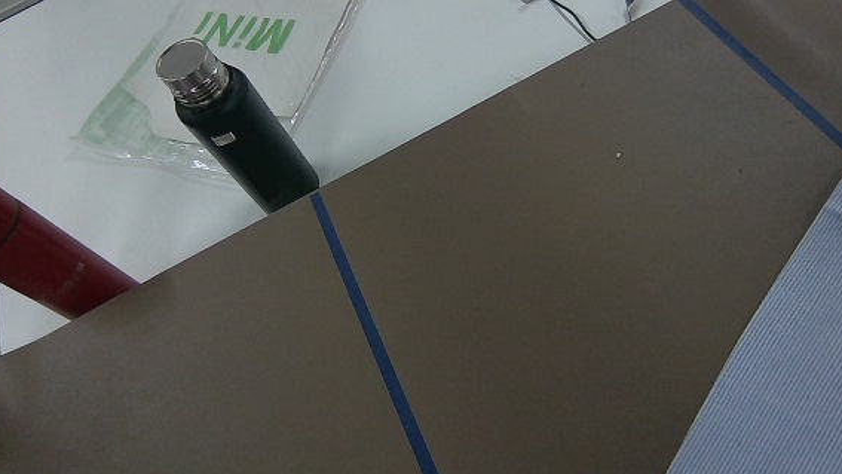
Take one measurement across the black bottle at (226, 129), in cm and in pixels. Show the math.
Physical size ≈ 6.5 cm
Edge pixels: (205, 145), (263, 102)
Size in the image = √((263 − 205)² + (145 − 102)²) = 72 px
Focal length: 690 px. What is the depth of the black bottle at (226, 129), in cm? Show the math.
Depth = focal length × physical size / size in the image = 690 × 6.5 / 72 = 62.3 cm
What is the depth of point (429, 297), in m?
0.56
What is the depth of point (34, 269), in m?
0.60
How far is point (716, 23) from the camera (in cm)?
64.5
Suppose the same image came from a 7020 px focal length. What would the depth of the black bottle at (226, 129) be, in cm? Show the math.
Depth = focal length × physical size / size in the image = 7020 × 6.5 / 72 = 633.8 cm
